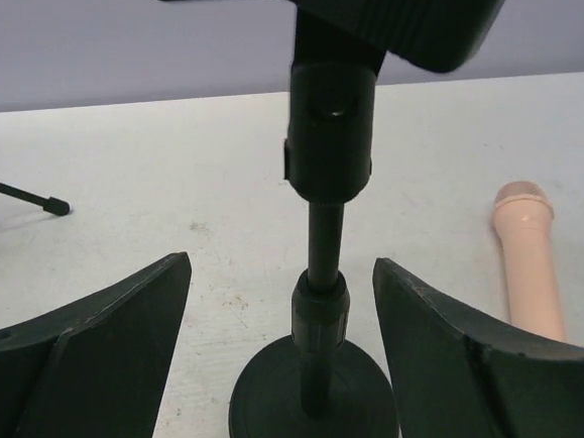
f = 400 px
does the point at (13,317) sit further than 500 millimetres away from the lens
(yes/no)
Answer: no
Please report the distance between the lens and the point at (540,112). No need to be exact. Don't use digits.
Answer: five hundred twenty-eight millimetres
Depth estimate for the point at (110,396), please. No need to be exact. Don't use digits.
Answer: ninety millimetres
